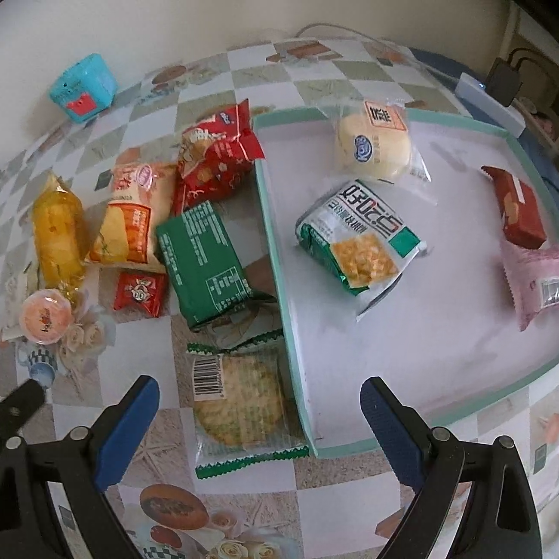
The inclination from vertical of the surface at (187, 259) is 88°.
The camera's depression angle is 71°.
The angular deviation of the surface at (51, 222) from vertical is 59°.
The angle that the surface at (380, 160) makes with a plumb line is 46°.
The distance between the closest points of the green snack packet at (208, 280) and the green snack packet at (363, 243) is 3 cm.
